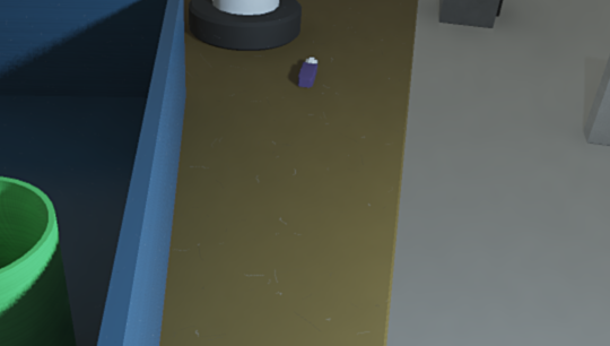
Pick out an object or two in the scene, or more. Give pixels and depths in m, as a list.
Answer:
- plug [307, 72]: 0.750 m

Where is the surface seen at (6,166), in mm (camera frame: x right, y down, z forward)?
(-254, -5, 573)

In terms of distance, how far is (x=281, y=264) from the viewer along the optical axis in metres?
0.501

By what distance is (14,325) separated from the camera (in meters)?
0.326

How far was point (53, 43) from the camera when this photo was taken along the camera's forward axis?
0.655m

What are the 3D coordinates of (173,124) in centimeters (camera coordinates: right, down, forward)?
(-10.3, -3.7, 53.7)

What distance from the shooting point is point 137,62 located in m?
0.675

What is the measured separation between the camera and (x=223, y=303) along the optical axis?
462mm

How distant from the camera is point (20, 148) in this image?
0.599 metres

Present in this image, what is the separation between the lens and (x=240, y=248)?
512 mm

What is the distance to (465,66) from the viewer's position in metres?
2.814
